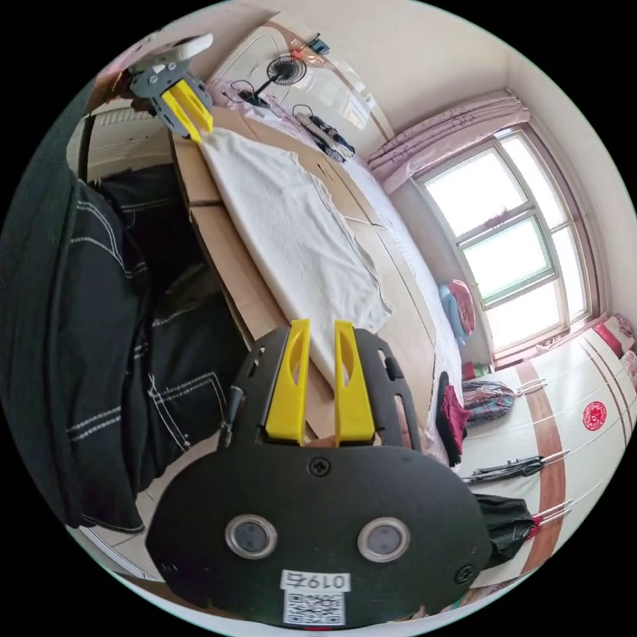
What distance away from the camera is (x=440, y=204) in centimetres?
228.5

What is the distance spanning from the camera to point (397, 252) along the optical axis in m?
1.052

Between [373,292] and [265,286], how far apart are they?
340 mm

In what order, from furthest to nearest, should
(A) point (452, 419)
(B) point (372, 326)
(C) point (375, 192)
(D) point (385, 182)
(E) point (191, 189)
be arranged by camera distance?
(D) point (385, 182), (C) point (375, 192), (A) point (452, 419), (B) point (372, 326), (E) point (191, 189)

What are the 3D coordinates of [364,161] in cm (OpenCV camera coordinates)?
(64.2, -242.5, 210.6)

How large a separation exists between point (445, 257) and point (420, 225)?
594 millimetres

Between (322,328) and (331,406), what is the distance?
0.132 metres

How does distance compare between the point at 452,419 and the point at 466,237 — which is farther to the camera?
the point at 466,237

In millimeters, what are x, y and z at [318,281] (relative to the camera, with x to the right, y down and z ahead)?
(-6, -85, 355)

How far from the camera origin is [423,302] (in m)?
1.102

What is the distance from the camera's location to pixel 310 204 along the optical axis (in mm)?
447

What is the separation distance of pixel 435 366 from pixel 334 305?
0.795m

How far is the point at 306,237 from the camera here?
0.377 meters

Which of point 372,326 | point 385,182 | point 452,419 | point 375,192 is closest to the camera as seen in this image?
point 372,326

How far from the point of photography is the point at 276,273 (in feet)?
0.905

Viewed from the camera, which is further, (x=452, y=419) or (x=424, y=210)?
(x=424, y=210)

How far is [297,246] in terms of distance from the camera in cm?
34.6

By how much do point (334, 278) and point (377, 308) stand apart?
180 millimetres

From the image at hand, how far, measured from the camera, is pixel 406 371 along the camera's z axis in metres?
0.558

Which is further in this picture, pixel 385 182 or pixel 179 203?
pixel 385 182

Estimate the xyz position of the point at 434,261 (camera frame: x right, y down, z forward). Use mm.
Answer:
(1692, -958, 2424)

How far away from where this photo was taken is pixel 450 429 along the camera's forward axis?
0.673m

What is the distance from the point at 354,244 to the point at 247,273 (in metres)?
0.391
